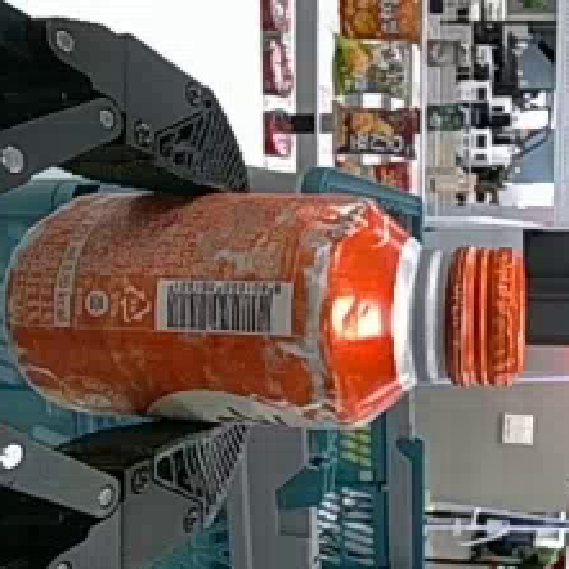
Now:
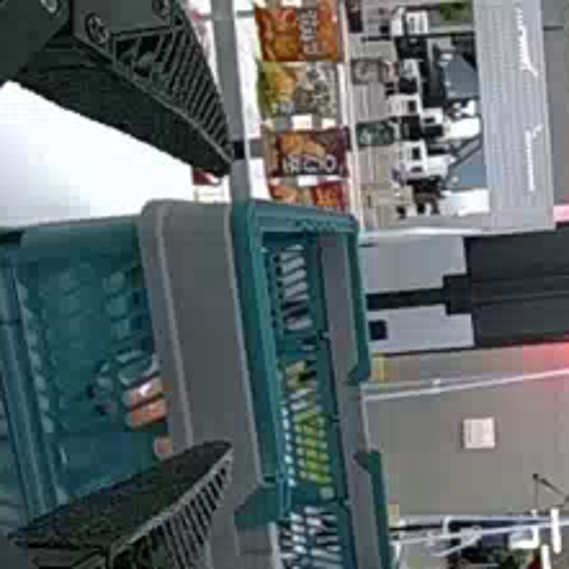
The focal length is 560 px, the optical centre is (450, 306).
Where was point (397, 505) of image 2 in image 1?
[429, 491]
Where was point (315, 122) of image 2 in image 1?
[385, 102]
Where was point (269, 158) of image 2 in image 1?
[337, 134]
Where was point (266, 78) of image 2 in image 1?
[342, 54]
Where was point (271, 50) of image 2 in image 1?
[350, 26]
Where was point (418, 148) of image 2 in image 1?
[483, 135]
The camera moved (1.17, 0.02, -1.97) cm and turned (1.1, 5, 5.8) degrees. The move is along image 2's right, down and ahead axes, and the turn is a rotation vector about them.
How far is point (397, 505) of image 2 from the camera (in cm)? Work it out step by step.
In image 1: (429, 491)
Lens distortion: small
Corrected for the turn = (429, 491) rotated by (-1.1, -5, -5.8) degrees = (399, 508)
Parallax in y = 508 − 505 = 3 px, too small to triangulate
Estimated depth ≈ 236.0 cm
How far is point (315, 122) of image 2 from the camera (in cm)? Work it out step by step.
In image 1: (385, 102)
Lens distortion: small
Corrected for the turn = (385, 102) rotated by (-1.1, -5, -5.8) degrees = (315, 121)
Parallax in y = 121 − 122 = -1 px, too small to triangulate
Estimated depth ≈ 159.6 cm
